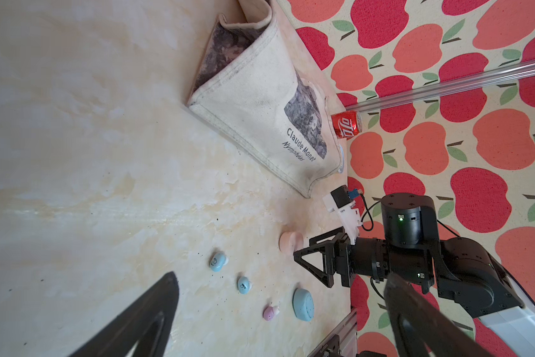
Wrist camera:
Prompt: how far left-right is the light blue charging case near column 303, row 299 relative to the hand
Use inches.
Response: 1.7 inches to the right

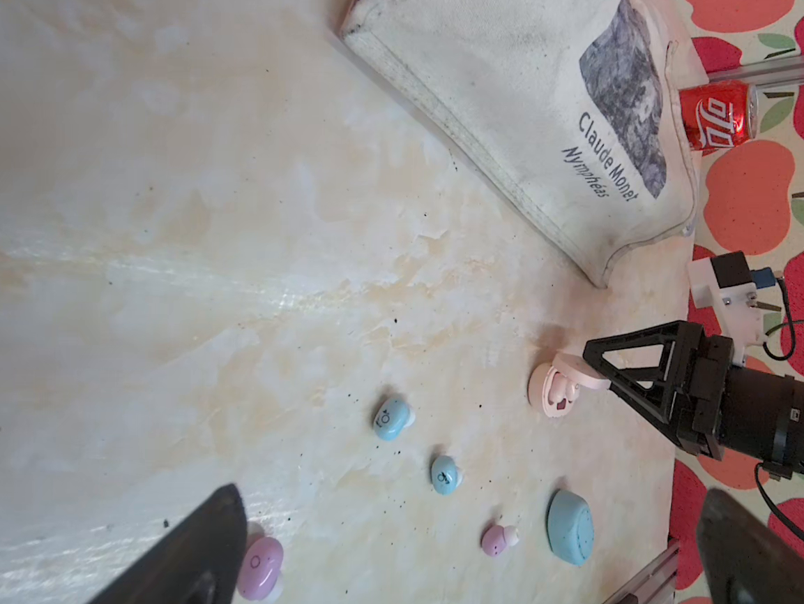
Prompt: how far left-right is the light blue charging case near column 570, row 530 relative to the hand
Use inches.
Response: 3.3 inches to the right

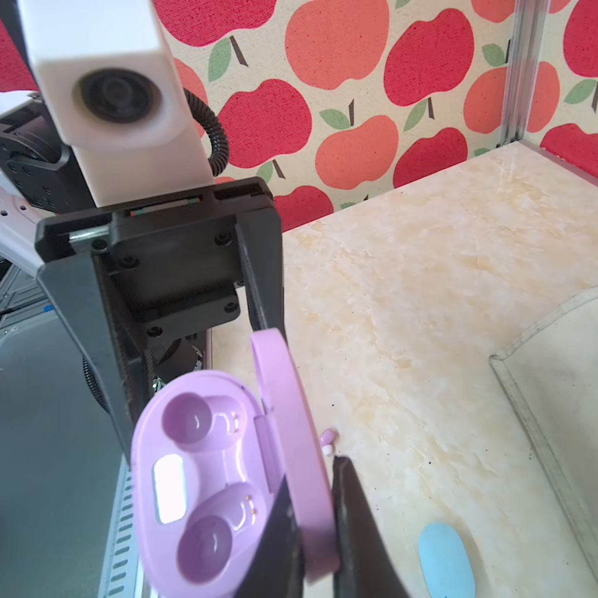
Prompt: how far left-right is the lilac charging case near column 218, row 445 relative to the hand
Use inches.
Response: 1.2 inches to the left

